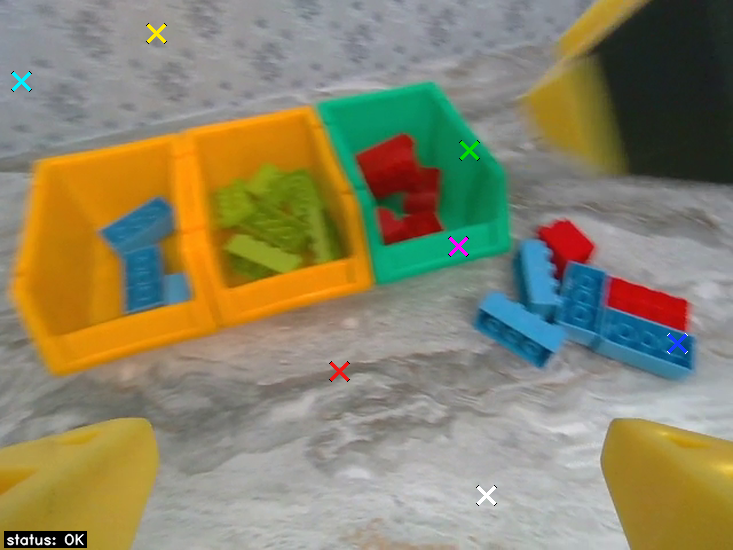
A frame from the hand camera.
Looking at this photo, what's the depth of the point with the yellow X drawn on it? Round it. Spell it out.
Forty-eight centimetres
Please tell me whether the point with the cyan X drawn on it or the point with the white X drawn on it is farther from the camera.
The point with the cyan X drawn on it
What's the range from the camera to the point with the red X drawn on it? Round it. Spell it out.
Thirty-four centimetres
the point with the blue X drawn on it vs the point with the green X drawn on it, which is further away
The point with the green X drawn on it
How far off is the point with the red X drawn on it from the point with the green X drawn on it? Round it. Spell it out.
Twenty-one centimetres
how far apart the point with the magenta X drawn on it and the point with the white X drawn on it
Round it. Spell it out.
Eighteen centimetres
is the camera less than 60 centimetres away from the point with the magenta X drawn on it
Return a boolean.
True
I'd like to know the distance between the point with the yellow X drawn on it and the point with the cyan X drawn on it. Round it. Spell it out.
Fifteen centimetres
